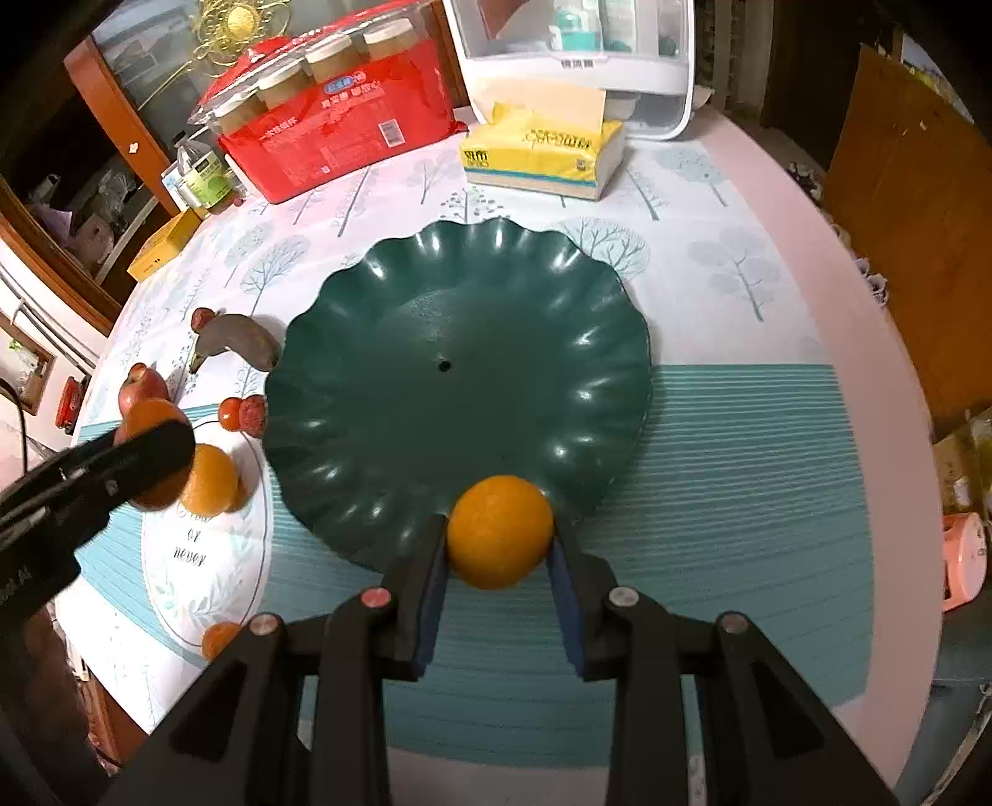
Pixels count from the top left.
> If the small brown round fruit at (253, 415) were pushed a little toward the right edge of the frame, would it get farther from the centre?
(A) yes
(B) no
(B)
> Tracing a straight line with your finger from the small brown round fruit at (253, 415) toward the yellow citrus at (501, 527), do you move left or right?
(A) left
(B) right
(B)
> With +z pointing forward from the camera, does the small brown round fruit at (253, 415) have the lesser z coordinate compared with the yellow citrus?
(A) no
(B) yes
(A)
